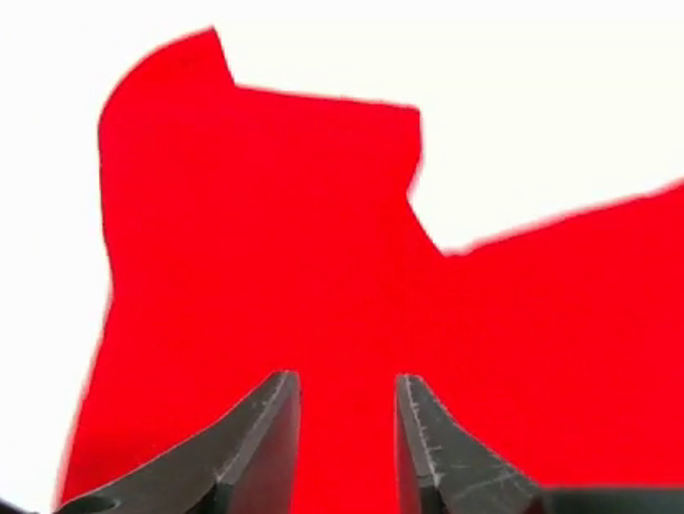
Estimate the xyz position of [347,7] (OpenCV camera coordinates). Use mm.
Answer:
(3, -132, 357)

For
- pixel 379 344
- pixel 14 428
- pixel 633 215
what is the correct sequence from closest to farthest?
pixel 14 428
pixel 379 344
pixel 633 215

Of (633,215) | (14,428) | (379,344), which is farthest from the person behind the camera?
(633,215)

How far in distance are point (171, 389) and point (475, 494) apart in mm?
266

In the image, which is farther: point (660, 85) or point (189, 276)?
point (660, 85)

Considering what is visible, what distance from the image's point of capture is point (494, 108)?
0.386 metres

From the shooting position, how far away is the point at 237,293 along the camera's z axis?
0.332 meters

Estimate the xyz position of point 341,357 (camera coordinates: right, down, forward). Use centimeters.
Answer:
(0.0, 5.5, 34.9)

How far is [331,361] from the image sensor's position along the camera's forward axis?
0.347 metres

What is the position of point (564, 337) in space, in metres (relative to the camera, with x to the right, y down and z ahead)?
(0.138, 0.050, 0.395)

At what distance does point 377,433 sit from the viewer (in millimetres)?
354

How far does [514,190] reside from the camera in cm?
38.9

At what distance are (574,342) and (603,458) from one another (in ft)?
0.269

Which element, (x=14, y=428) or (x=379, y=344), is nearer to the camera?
(x=14, y=428)

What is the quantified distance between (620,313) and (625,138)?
11.3 centimetres

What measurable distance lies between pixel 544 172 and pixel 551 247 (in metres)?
0.045

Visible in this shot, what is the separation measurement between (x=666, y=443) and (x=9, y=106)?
0.436 meters

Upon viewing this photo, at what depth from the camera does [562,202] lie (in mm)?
401

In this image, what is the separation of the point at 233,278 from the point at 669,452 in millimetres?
318

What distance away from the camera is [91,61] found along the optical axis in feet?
1.033

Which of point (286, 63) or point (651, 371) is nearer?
point (286, 63)

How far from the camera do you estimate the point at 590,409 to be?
1.319 feet

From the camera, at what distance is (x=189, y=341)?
12.73 inches
